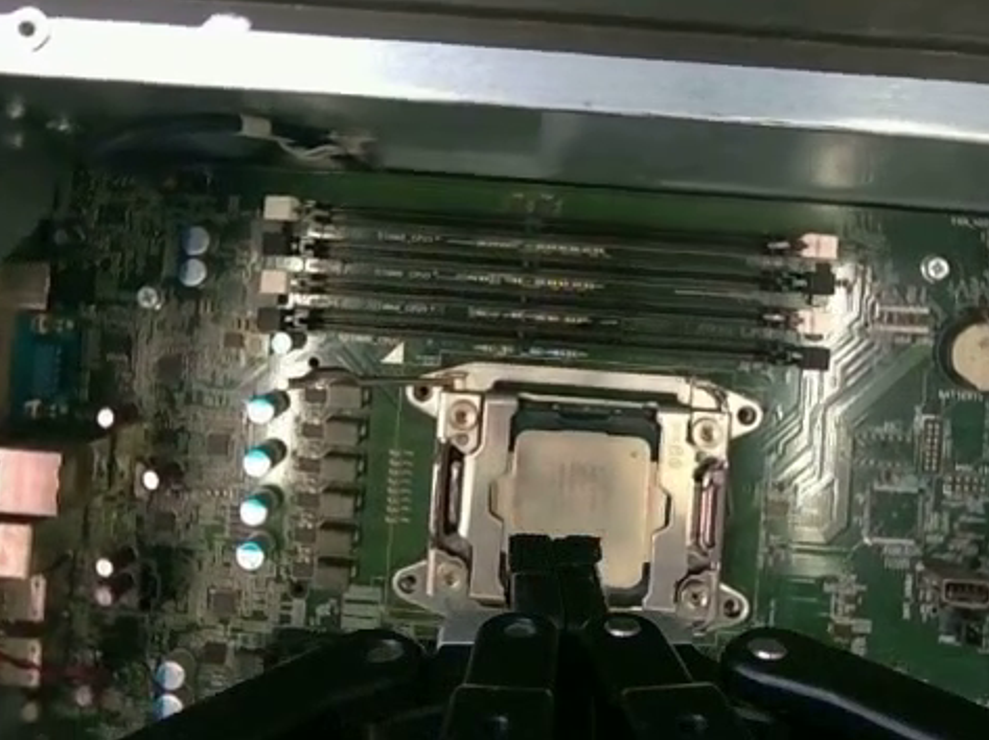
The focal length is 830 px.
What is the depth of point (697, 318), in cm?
23.8
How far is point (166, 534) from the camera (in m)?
0.241
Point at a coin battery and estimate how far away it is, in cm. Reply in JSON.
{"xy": [979, 354], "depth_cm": 23.4}
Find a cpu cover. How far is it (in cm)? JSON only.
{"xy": [469, 483], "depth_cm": 23.3}
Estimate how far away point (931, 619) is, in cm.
23.8
